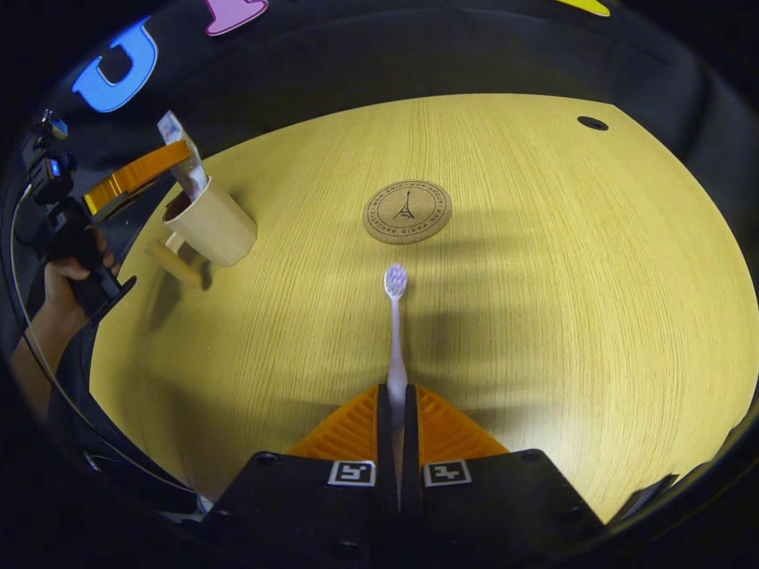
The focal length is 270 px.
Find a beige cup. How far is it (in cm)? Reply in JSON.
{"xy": [208, 223], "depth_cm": 25.0}
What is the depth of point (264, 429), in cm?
18.6
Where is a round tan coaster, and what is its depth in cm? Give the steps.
Location: (408, 208)
Endpoints: (362, 218), (452, 205)
Size in the image = √((452 − 362)² + (218 − 205)²) = 91 px
True size ≈ 9.5 cm
Distance from the camera = focal length × true size ÷ size in the image = 270 × 9.5 ÷ 91 = 28.2 cm
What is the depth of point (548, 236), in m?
0.216
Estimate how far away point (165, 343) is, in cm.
27.4
